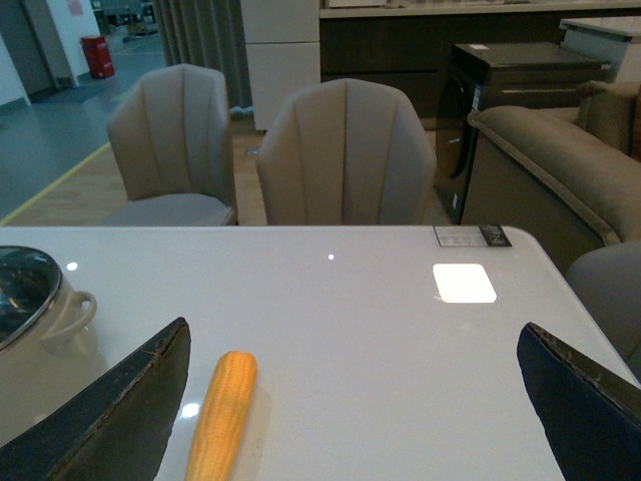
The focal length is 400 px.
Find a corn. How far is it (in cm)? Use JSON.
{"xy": [227, 400], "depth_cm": 41.7}
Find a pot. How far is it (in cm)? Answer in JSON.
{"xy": [50, 358], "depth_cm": 40.4}
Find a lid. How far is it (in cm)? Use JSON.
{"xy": [30, 275], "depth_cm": 49.2}
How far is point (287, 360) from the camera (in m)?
0.534
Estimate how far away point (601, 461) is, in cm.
7.4
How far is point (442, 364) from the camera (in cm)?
53.1
